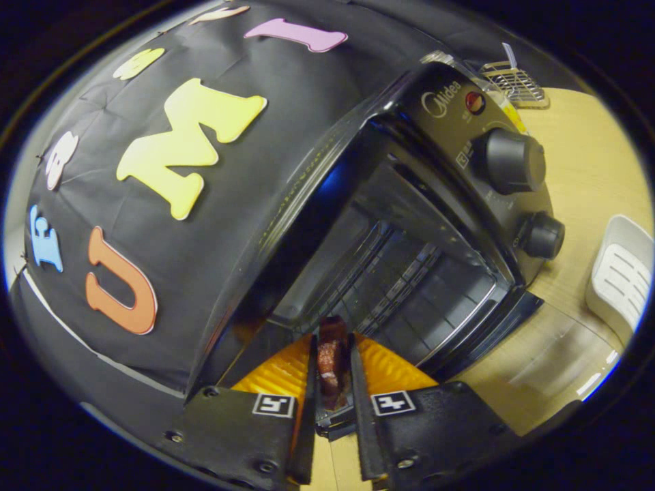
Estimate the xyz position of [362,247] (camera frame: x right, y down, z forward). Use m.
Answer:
(0.072, 0.005, 0.443)

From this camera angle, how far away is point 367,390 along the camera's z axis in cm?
6.3

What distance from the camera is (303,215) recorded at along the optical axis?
0.225 ft

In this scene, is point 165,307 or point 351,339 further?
point 165,307

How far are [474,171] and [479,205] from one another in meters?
0.019

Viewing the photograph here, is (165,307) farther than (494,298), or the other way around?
(165,307)

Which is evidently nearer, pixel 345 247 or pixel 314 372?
pixel 314 372

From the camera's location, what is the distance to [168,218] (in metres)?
0.399

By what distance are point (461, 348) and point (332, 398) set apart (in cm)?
12.1

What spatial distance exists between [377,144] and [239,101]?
48.7cm

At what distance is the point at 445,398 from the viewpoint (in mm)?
46

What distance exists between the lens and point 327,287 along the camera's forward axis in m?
0.407

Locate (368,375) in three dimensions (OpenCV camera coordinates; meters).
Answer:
(0.018, 0.062, 0.076)

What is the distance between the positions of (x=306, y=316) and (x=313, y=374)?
312mm

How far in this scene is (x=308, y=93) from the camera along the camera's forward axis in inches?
14.60

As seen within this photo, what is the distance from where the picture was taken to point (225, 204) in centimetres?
41.6

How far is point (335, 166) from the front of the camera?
65mm
